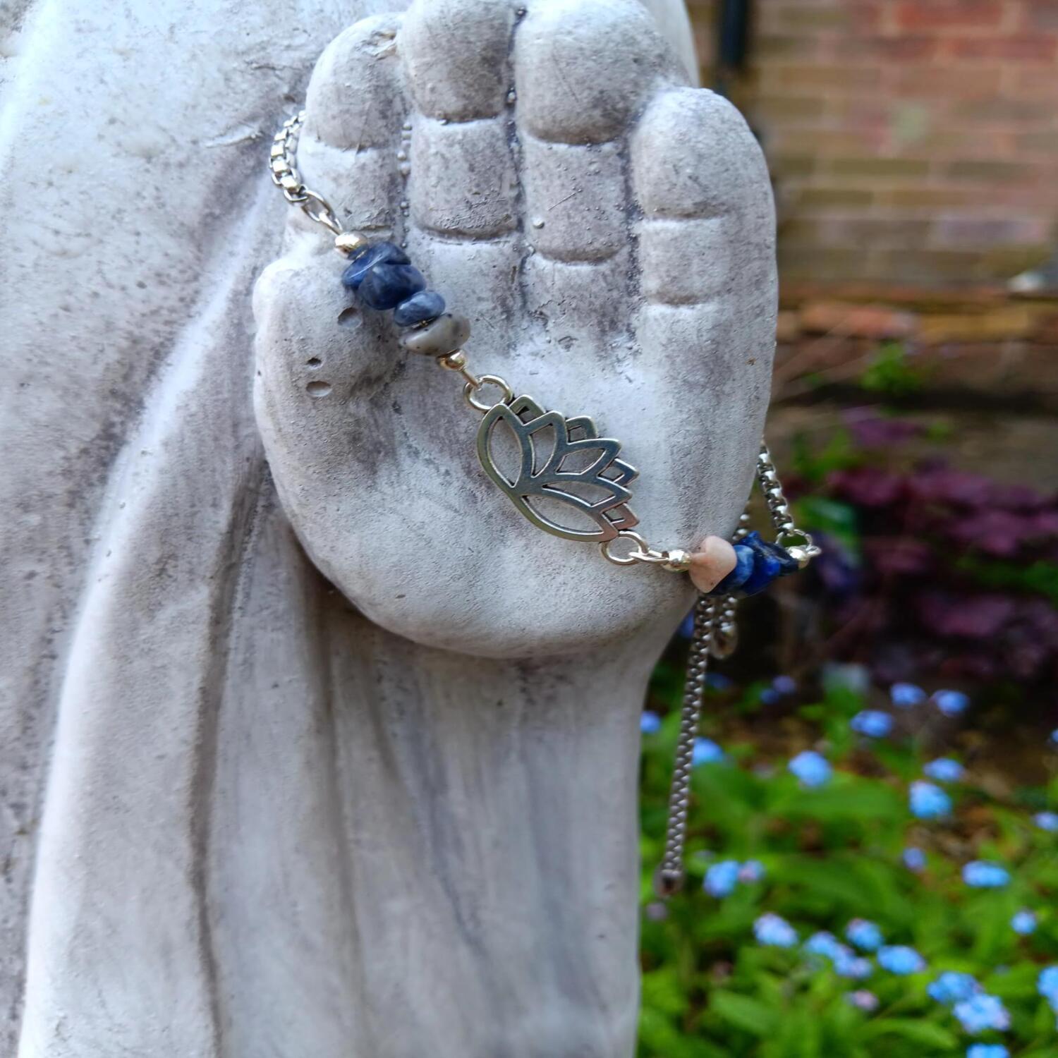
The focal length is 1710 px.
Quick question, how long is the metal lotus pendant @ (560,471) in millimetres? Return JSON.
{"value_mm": 21}
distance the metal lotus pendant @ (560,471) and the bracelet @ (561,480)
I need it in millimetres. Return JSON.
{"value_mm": 1}
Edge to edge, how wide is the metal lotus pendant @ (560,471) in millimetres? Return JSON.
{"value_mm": 13}
